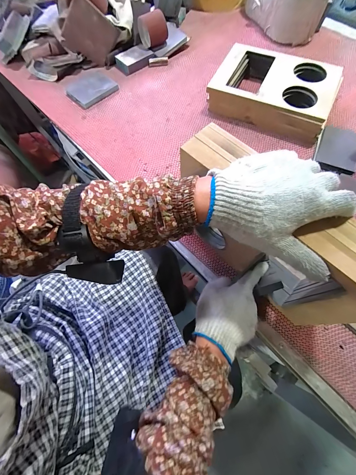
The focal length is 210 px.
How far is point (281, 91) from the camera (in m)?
0.500
